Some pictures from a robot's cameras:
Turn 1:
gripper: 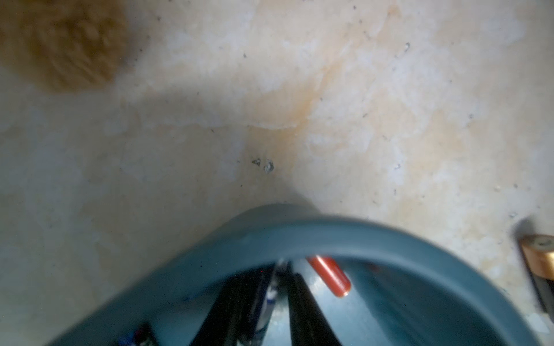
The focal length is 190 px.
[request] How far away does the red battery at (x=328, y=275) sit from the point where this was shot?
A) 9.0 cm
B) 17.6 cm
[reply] A)
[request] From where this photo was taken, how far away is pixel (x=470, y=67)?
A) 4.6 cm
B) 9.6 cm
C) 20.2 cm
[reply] B)
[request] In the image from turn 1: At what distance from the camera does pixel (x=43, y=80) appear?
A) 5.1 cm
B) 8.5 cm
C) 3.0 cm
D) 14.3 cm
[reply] B)
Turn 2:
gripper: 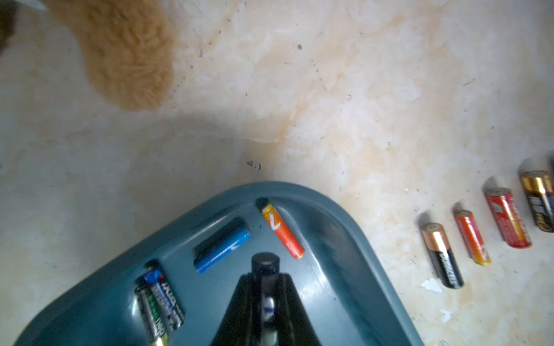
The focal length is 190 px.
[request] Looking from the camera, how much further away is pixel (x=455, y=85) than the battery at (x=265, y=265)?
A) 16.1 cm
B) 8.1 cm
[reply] B)
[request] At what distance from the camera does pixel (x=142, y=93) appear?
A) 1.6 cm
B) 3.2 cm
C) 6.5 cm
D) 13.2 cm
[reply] D)
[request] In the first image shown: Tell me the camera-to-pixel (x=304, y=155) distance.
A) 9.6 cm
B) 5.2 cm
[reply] A)
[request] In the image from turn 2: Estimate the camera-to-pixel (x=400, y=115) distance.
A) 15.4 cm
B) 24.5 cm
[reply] A)
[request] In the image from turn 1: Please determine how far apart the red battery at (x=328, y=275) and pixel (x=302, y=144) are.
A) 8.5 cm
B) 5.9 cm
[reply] B)
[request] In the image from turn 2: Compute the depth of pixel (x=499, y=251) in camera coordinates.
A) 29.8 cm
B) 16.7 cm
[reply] B)
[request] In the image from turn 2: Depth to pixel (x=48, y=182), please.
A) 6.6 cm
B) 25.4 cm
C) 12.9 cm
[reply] C)
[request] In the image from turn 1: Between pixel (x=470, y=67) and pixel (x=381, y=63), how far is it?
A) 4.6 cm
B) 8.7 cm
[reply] A)
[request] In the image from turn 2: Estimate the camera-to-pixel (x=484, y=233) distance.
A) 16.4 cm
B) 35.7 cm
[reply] A)
